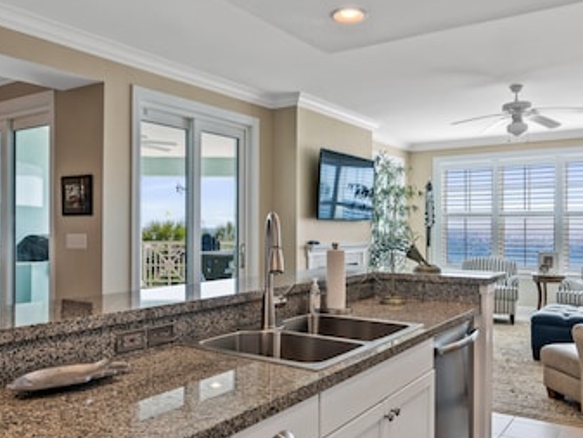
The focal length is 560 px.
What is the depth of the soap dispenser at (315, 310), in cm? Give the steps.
Endpoints: (316, 279), (313, 333)
Actual span ≈ 23.6 cm
Span in the image = √((316 - 313)² + (333 - 279)²) = 54 px
Depth = focal length × actual span / span in the image = 560 × 23.6 / 54 = 244.7 cm
